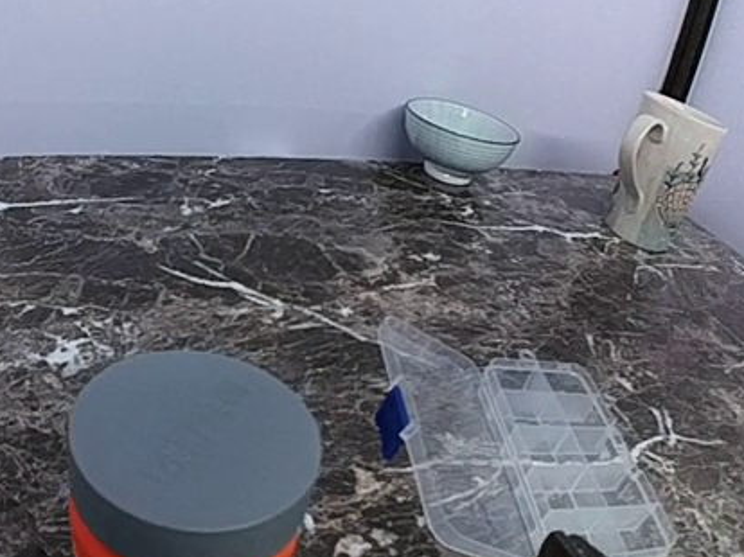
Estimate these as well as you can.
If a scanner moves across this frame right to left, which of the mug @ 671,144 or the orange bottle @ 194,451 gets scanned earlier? The mug.
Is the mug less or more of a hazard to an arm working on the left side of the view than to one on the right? Less.
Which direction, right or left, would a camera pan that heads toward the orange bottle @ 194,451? Left.
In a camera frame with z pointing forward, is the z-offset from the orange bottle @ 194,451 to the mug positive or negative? Positive.
